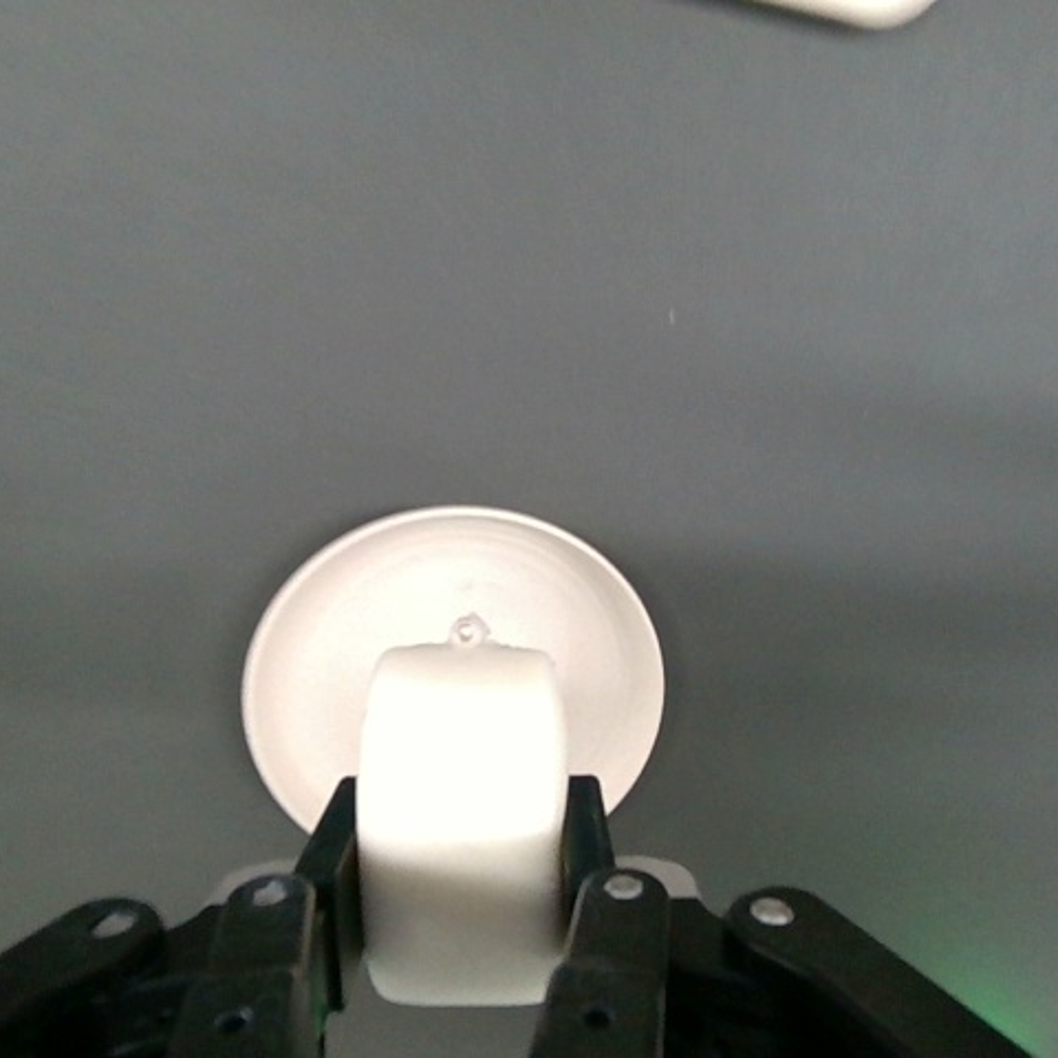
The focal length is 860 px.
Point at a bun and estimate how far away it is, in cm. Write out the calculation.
Position in the image: (461, 821)
Endpoints: (355, 817), (563, 817)
Apparent size = 563 − 355 = 208 px
True size ≈ 3.3 cm
Distance from the camera = focal length × true size / apparent size = 860 × 3.3 / 208 = 13.6 cm
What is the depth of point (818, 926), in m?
0.107
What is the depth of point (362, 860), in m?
0.137
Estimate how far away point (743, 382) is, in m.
0.399
